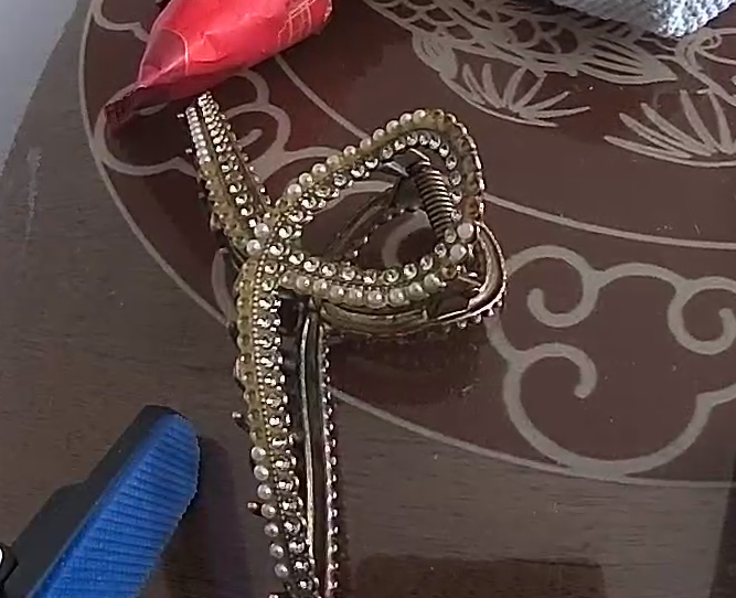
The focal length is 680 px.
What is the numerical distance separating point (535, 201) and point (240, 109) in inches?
2.98

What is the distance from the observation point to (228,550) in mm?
115

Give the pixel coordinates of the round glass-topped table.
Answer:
(716, 339)

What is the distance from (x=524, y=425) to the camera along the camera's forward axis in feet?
0.385

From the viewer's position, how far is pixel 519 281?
0.427 feet

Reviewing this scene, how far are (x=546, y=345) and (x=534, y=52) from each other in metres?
0.078

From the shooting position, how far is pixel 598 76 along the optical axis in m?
0.151

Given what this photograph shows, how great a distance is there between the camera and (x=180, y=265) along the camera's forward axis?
143 mm

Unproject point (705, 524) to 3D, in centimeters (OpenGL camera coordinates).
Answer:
(5.7, -4.1, -10.3)

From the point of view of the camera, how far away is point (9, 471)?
127 mm

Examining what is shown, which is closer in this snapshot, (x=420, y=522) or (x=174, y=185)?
(x=420, y=522)

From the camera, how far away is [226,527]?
11.7cm

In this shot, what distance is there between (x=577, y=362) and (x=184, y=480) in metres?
0.074

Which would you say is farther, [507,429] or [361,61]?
[361,61]

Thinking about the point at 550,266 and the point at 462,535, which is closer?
the point at 462,535

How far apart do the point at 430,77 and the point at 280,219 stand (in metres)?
0.069

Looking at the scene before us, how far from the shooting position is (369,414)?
12.2cm

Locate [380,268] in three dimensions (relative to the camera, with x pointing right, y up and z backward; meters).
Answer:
(0.002, 0.006, -0.135)
